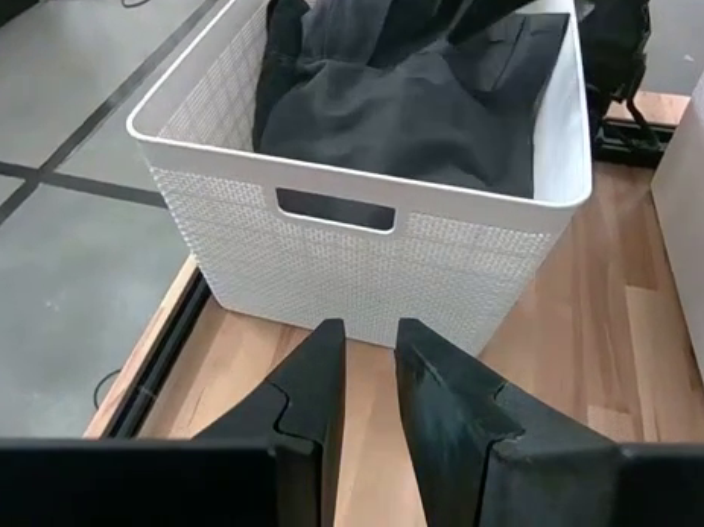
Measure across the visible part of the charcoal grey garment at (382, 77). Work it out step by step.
True size ≈ 22.4 cm
Edge pixels: (296, 60), (535, 107)
Apparent size = √((535 - 296)² + (107 - 60)²) = 244 px
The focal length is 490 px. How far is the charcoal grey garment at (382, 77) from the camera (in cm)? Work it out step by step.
Distance from the camera = focal length · true size / apparent size = 490 · 22.4 / 244 = 45.0 cm
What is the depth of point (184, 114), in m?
0.384
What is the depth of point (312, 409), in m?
0.066
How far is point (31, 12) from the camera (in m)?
2.999
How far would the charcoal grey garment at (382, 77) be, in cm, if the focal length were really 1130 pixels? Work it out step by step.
Distance from the camera = focal length · true size / apparent size = 1130 · 22.4 / 244 = 103.7 cm
